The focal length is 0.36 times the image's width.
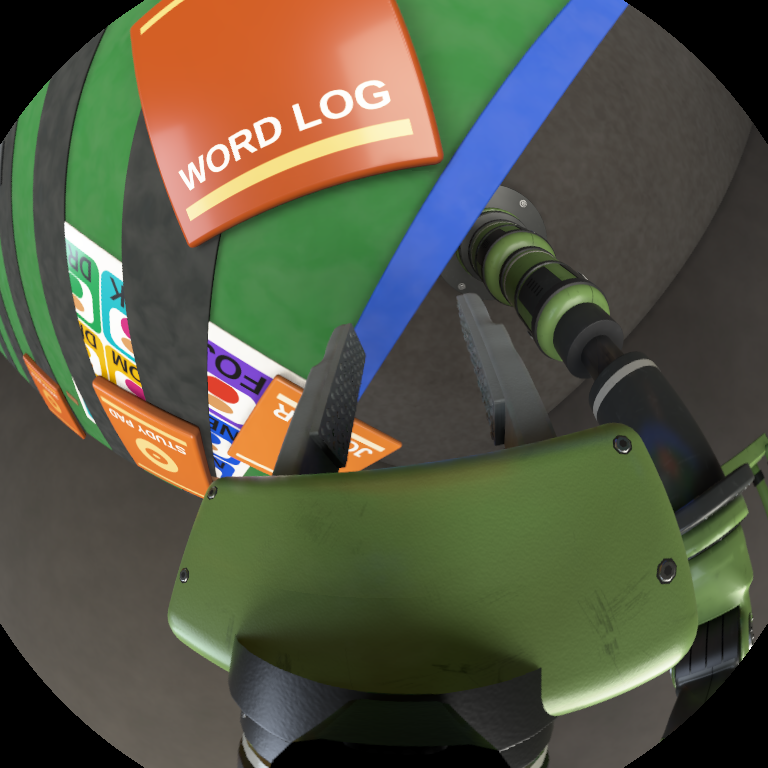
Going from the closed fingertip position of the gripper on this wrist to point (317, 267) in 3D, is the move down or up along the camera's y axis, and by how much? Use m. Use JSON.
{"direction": "up", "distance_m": 0.053}

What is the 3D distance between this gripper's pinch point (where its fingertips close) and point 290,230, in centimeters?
11.5

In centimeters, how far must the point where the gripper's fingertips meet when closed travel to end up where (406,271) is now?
6.0

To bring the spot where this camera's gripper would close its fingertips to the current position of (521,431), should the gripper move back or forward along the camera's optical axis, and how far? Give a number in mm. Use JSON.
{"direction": "back", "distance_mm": 83}

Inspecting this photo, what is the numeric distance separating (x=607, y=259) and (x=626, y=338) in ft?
1.539

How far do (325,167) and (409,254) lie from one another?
8.2 centimetres

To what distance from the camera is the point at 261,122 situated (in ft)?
0.332

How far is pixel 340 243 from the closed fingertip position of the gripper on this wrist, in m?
0.087

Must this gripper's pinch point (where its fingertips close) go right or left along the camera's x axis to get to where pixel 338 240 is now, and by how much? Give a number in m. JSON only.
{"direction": "left", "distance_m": 0.045}

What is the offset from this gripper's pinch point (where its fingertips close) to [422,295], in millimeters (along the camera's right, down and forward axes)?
(16, -31, 52)

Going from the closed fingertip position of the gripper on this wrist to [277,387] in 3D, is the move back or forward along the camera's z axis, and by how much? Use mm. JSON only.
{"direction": "forward", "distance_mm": 119}

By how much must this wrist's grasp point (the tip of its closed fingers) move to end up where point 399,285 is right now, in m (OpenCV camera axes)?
(-0.002, -0.037, 0.047)

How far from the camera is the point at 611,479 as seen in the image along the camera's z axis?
32 mm

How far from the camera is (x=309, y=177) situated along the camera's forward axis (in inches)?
5.16

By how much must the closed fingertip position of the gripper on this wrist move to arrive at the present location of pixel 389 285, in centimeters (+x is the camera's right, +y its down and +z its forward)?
(-0.9, -3.7, 4.8)

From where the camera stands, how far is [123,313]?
210 mm

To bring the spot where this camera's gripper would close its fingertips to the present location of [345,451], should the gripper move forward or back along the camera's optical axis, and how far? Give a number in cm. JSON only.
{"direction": "back", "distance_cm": 4.2}

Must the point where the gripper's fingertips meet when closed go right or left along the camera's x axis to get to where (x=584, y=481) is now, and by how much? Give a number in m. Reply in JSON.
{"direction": "right", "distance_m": 0.020}

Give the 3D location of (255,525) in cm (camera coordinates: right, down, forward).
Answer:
(-2.8, 3.0, 4.9)

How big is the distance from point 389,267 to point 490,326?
112 mm
